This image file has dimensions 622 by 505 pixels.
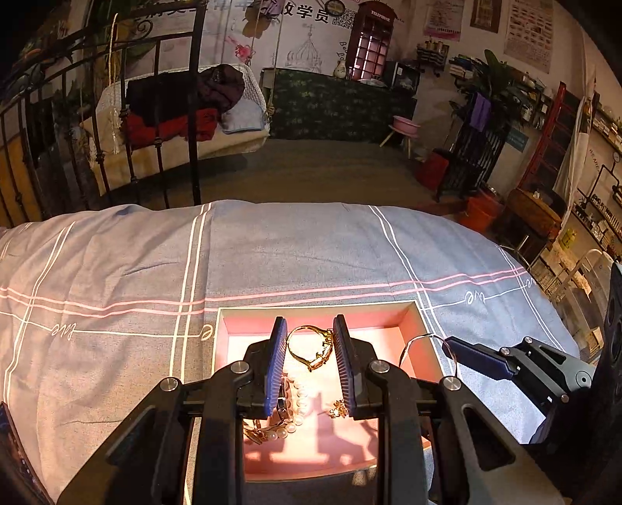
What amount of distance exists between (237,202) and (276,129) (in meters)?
2.041

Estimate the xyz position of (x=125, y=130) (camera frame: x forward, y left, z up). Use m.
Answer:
(0.522, 0.619, 0.438)

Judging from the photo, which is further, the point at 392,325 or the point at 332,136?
the point at 332,136

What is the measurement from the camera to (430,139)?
2451mm

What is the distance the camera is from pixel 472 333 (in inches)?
10.66

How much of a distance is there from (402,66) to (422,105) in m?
0.595

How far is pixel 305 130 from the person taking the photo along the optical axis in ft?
7.126

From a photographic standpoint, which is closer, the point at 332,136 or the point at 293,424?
the point at 293,424

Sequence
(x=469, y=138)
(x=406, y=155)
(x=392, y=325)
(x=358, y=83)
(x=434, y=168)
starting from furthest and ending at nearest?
1. (x=406, y=155)
2. (x=358, y=83)
3. (x=434, y=168)
4. (x=469, y=138)
5. (x=392, y=325)

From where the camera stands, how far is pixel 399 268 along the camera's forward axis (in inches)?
13.47

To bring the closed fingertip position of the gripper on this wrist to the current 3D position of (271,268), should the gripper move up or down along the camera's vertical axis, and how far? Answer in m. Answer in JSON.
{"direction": "up", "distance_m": 0.026}

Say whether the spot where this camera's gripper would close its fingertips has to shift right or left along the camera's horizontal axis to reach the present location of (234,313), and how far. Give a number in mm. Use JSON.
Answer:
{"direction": "left", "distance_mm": 70}

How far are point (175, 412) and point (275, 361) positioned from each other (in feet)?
0.145

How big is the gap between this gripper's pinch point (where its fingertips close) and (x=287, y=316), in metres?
0.097

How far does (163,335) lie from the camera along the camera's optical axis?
0.722 ft

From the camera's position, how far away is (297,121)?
81.70 inches

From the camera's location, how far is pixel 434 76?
203.5 cm

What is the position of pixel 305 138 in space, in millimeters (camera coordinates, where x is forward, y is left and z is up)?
(2239, 52, 1282)

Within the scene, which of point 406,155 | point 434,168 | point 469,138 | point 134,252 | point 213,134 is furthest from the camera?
point 406,155

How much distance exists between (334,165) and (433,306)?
1790 mm

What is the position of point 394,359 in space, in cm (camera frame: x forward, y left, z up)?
(23.6, -9.2, -10.7)

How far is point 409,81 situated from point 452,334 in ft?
10.988

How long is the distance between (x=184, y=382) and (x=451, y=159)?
2102 mm

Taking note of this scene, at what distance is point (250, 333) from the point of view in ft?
0.775

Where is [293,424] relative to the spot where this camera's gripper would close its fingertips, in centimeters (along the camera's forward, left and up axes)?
(4.5, 1.5, -10.9)

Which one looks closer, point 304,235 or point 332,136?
point 304,235

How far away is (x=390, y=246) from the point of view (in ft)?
1.226
